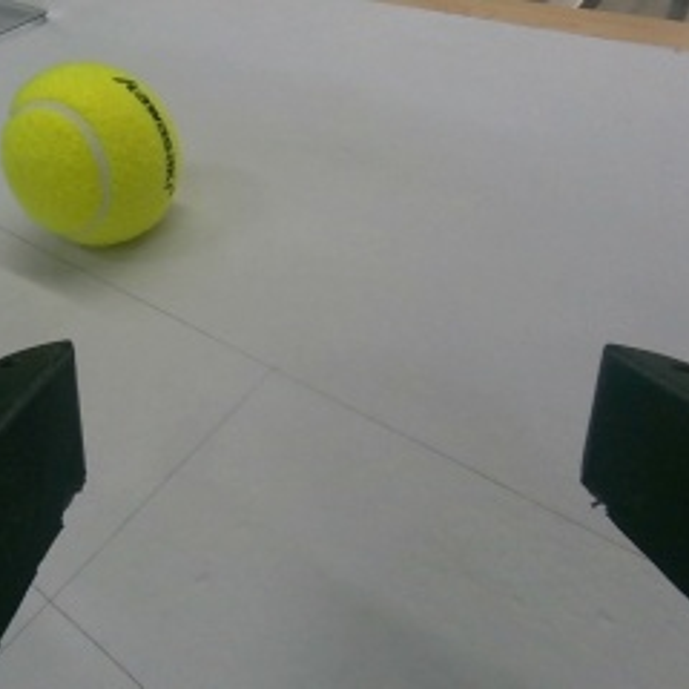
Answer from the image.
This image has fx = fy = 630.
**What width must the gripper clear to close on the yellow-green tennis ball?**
6.1 cm

